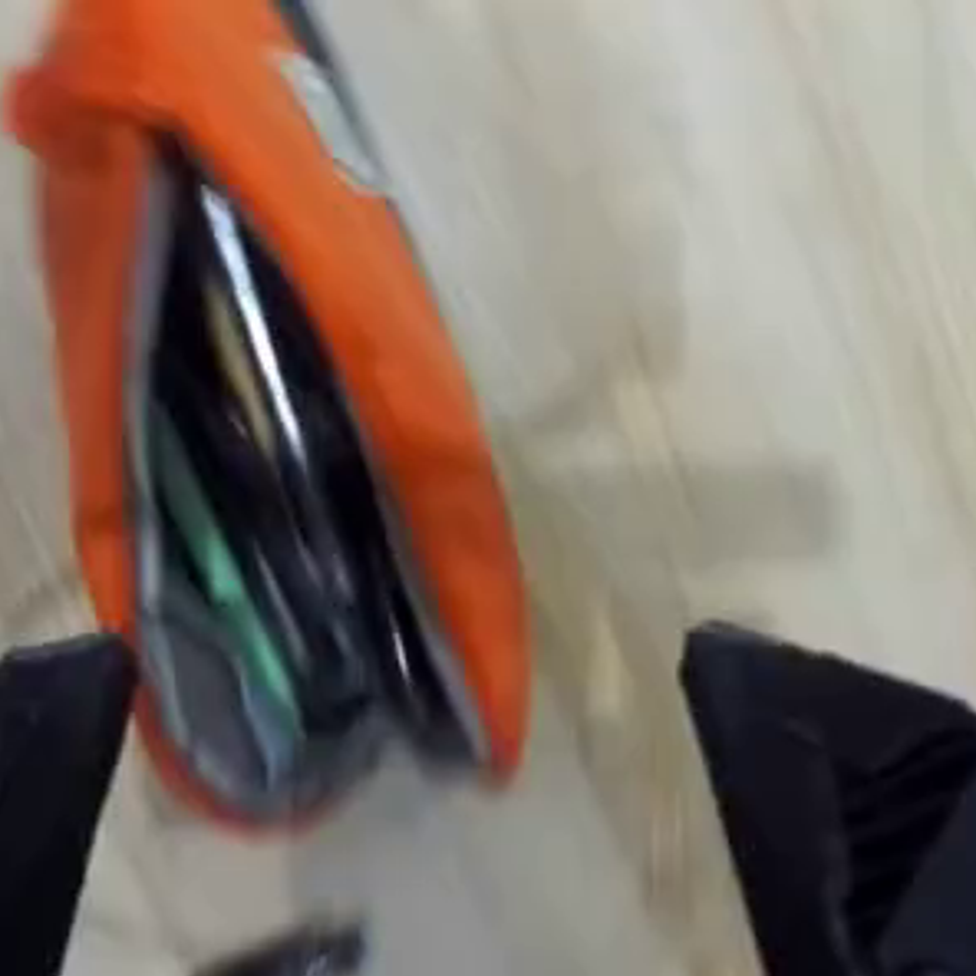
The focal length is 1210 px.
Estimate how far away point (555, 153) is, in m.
0.341
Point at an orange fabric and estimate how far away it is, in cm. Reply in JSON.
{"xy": [156, 67], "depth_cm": 23.9}
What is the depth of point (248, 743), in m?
0.300
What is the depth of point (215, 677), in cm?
30.0
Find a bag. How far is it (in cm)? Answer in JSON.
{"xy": [288, 492], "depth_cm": 30.5}
